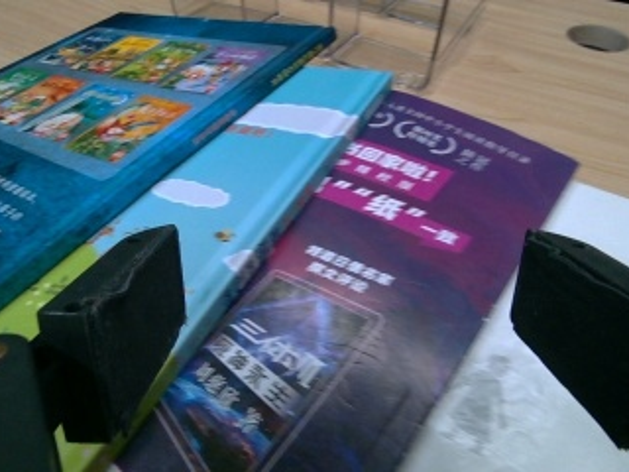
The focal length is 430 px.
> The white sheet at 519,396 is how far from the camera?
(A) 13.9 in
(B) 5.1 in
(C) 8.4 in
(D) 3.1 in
B
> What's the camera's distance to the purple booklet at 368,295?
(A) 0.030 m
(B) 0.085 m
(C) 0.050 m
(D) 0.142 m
D
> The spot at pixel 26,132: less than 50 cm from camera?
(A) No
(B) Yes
B
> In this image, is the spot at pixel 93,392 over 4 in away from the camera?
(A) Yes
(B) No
B
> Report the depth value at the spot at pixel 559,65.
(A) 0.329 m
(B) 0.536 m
A
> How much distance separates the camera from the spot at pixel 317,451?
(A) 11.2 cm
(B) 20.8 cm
A
